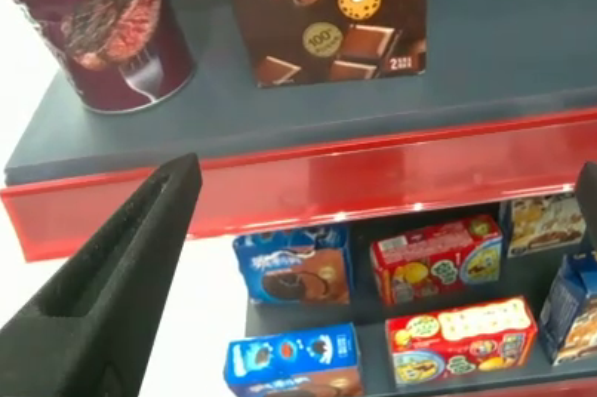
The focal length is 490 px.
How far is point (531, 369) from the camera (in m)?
0.500
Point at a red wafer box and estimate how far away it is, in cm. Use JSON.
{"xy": [473, 338], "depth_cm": 46.1}
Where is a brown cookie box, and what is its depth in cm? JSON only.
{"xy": [325, 33], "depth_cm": 22.4}
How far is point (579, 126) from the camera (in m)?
0.224
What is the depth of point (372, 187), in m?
0.233
